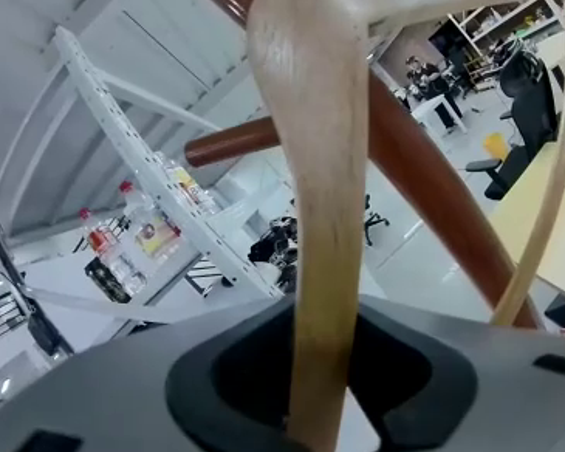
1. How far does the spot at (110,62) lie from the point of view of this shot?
Looks like 127 centimetres.
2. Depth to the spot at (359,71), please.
I'd say 7 centimetres.
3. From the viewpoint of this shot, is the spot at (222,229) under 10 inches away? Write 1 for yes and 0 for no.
0
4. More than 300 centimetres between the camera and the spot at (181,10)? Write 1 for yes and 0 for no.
0
